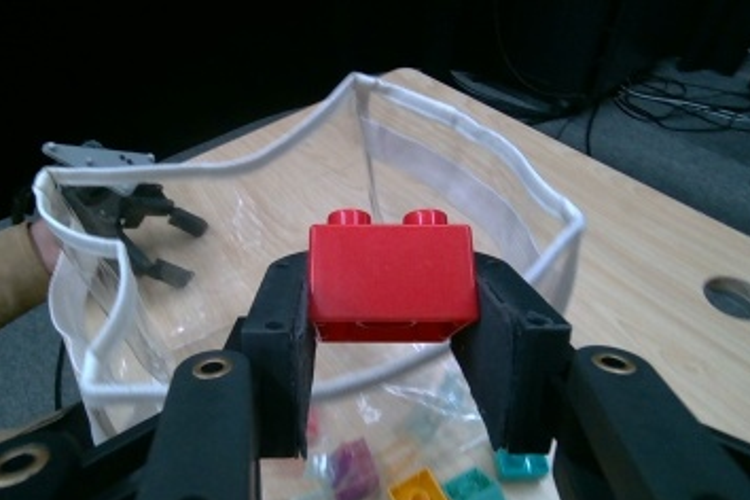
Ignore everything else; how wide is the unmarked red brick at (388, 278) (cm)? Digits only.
2.4
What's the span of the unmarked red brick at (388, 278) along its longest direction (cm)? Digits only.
3.3
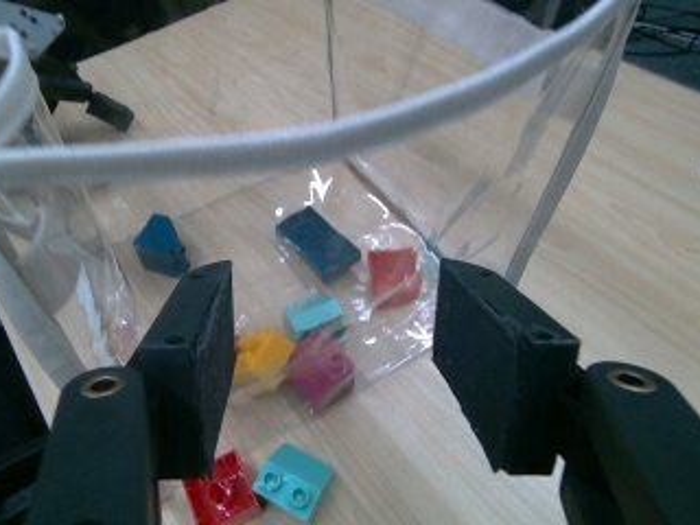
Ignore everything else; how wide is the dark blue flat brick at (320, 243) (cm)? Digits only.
3.1
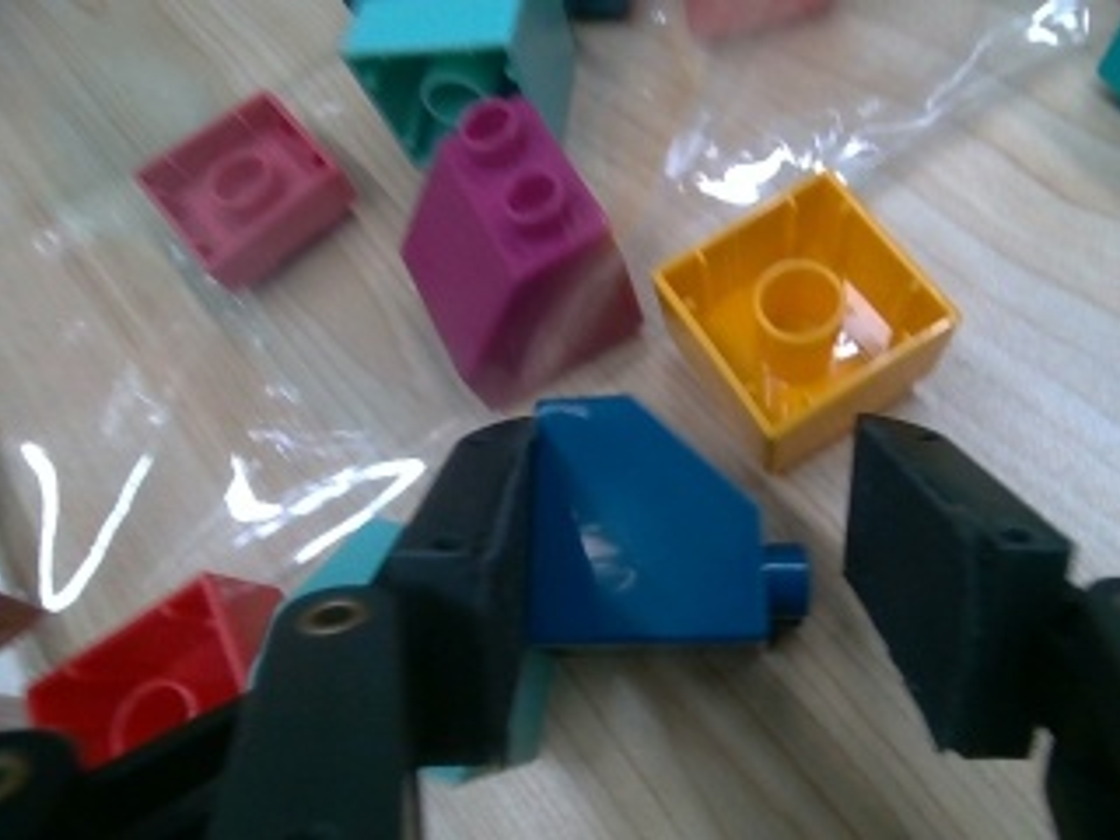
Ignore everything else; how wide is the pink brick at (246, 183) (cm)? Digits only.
3.2
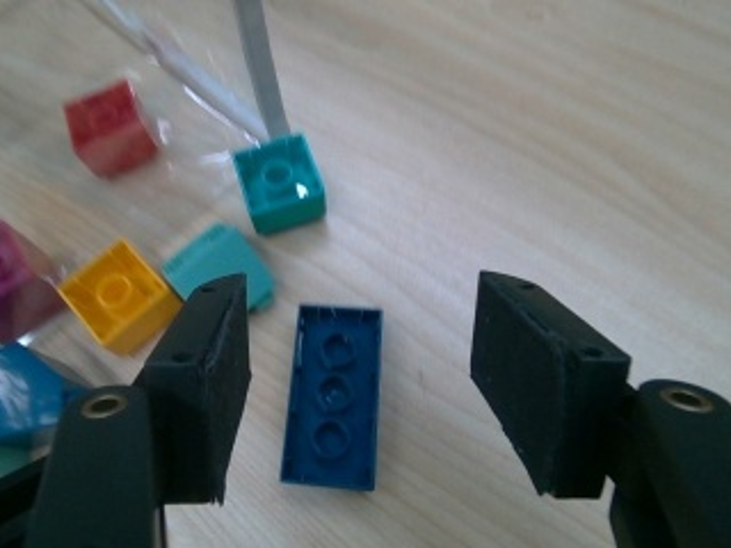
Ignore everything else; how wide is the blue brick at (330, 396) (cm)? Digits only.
3.2
